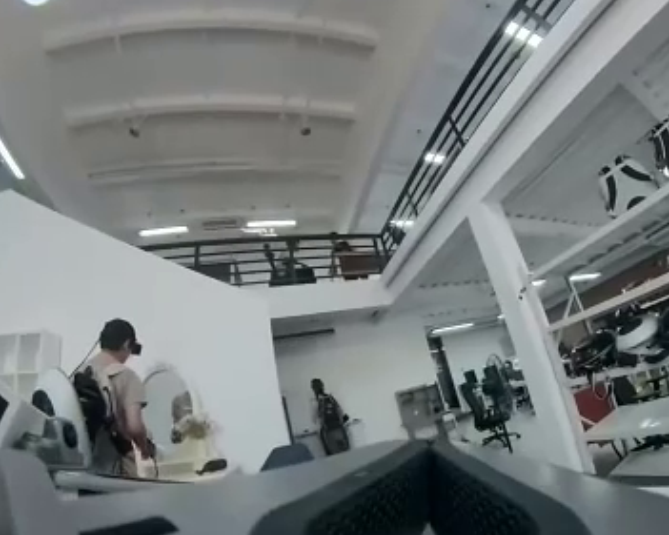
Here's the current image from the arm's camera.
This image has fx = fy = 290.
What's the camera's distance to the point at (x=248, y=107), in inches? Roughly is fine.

About 208 inches.

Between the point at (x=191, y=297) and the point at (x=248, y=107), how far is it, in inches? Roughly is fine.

About 165 inches.

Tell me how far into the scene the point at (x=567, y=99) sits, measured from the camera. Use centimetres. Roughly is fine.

About 127 centimetres.

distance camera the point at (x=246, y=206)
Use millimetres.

About 7726 millimetres.

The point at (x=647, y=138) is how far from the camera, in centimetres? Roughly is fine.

About 159 centimetres.

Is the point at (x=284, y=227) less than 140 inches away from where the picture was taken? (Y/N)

N.

